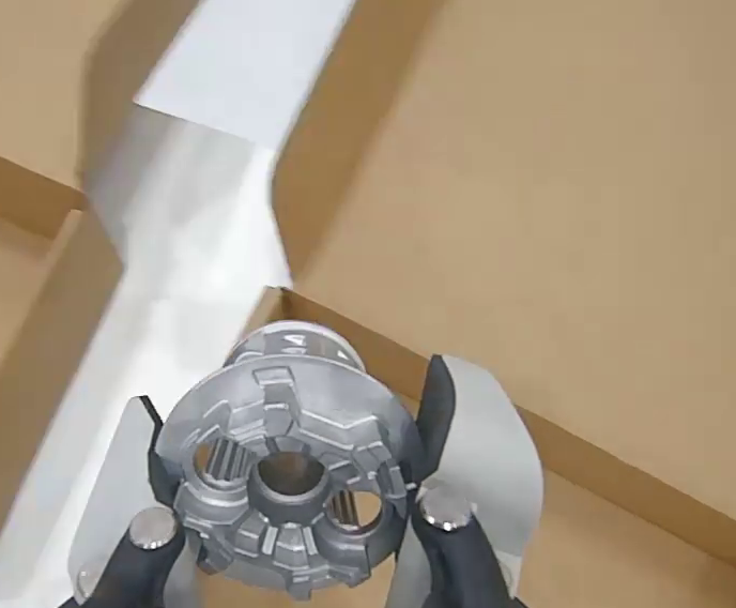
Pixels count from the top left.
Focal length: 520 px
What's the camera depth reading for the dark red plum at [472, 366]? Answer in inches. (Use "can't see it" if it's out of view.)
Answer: can't see it
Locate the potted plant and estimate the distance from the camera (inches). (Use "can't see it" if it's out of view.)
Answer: can't see it
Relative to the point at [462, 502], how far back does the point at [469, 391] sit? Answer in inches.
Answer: 0.9in
